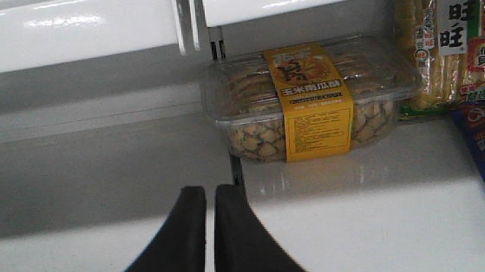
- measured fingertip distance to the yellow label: 365mm
